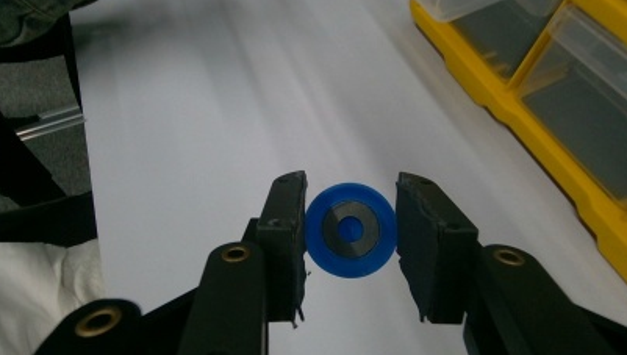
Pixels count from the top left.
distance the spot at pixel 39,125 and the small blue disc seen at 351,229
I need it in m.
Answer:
approx. 1.380 m
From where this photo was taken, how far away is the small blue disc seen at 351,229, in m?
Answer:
approx. 0.088 m
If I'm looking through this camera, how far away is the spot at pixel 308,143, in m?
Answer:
approx. 0.291 m
